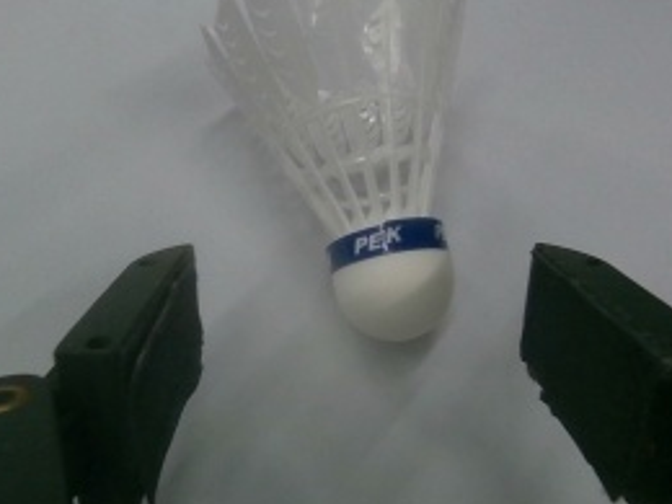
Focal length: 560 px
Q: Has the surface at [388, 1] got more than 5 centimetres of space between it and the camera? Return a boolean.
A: True
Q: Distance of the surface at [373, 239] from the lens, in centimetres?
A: Approximately 11.3 centimetres.
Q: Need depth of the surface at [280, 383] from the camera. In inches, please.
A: Approximately 4.7 inches.
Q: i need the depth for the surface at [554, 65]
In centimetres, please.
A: Approximately 19.4 centimetres.
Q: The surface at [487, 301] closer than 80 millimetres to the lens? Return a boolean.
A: False
